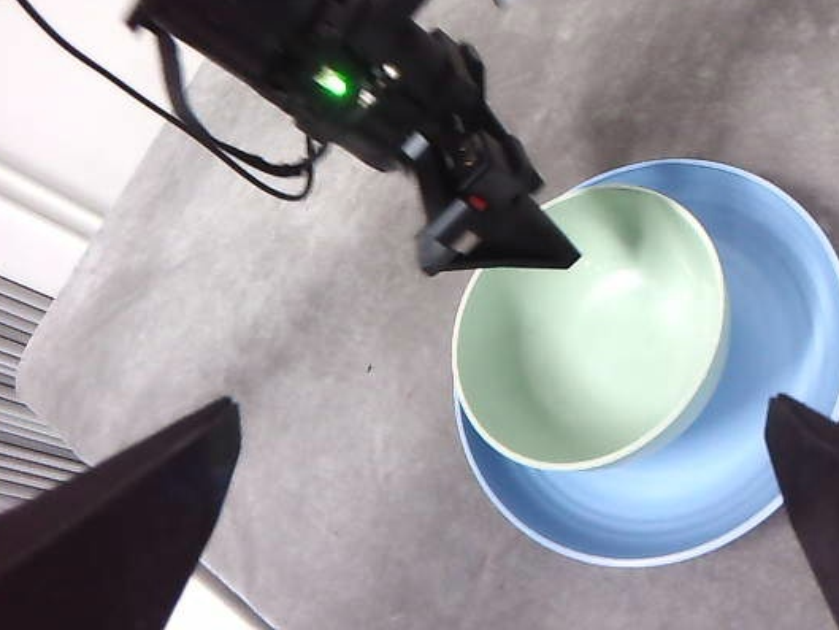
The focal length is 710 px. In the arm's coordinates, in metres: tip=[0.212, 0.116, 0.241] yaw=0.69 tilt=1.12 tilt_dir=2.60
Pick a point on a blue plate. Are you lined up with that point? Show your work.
Blue plate: at (665, 507)
Going straight down, the gripper lands at: (833, 619)
Error right in the picture ~ -0.056 m
Error up in the picture ~ 0.049 m
Picture right, in the arm's axes = (cos(yaw), sin(yaw)) = (cos(0.69), sin(0.69)) = (0.771, 0.637)
Picture up, in the arm's axes = (-sin(yaw), cos(yaw)) = (-0.637, 0.771)
Move = error right * picture right + error up * picture up = -0.056 * (0.771, 0.637) + 0.049 * (-0.637, 0.771) = (-0.074, 0.002) m
New position = tip + move = (0.212, 0.116) + (-0.074, 0.002) = (0.138, 0.118) m
Distance to move = sqrt((-0.074)**2 + 0.002**2) = 0.074 m
Lined up (within 0.02 m)? 0.074 >= 0.02, so no
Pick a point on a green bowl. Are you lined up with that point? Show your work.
Green bowl: at (587, 364)
Going straight down, the gripper lands at: (833, 619)
Error right in the picture ~ -0.084 m
Error up in the picture ~ 0.123 m
Picture right, in the arm's axes = (cos(yaw), sin(yaw)) = (cos(0.69), sin(0.69)) = (0.771, 0.637)
Picture up, in the arm's axes = (-sin(yaw), cos(yaw)) = (-0.637, 0.771)
Move = error right * picture right + error up * picture up = -0.084 * (0.771, 0.637) + 0.123 * (-0.637, 0.771) = (-0.143, 0.041) m
New position = tip + move = (0.212, 0.116) + (-0.143, 0.041) = (0.069, 0.157) m
Distance to move = sqrt((-0.143)**2 + 0.041**2) = 0.149 m
Lined up (within 0.02 m)? 0.149 >= 0.02, so no
